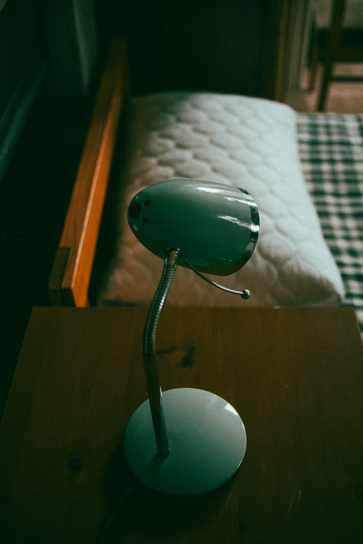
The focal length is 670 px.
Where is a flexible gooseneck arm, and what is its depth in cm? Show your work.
Position in the image: (152, 351)
Edges: (159, 456), (168, 248)
Size in pixels = √((168 − 159)² + (456 − 248)²) = 208 px
True size ≈ 21.4 cm
Distance from the camera = focal length × true size ÷ size in pixels = 670 × 21.4 ÷ 208 = 68.9 cm
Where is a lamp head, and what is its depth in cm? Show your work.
Position in the image: (197, 223)
Edges: (128, 206), (257, 238)
Size in pixels = √((257 − 128)² + (238 − 206)²) = 133 px
True size ≈ 13.7 cm
Distance from the camera = focal length × true size ÷ size in pixels = 670 × 13.7 ÷ 133 = 69.0 cm
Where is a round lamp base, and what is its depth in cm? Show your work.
Position in the image: (187, 443)
Edges: (127, 460), (244, 429)
Size in pixels = √((244 − 127)² + (460 − 429)²) = 121 px
True size ≈ 14.2 cm
Distance from the camera = focal length × true size ÷ size in pixels = 670 × 14.2 ÷ 121 = 78.6 cm
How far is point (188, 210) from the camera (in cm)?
68.8
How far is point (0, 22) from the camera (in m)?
1.002
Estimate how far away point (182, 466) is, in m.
0.762
